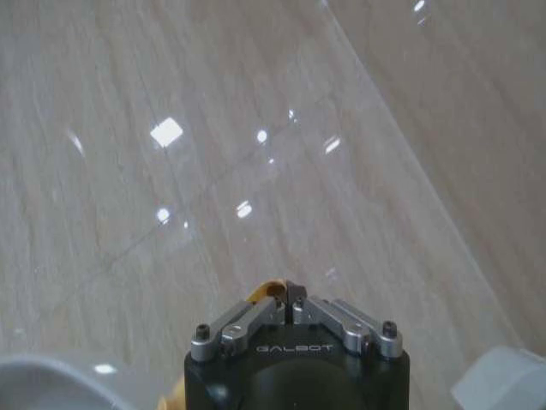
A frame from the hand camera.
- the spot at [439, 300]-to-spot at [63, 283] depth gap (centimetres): 10.9
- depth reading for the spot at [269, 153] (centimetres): 66.7
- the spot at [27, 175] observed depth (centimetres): 74.2
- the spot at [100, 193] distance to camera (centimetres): 70.6
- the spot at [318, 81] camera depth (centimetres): 67.2
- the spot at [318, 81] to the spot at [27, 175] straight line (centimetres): 78.5
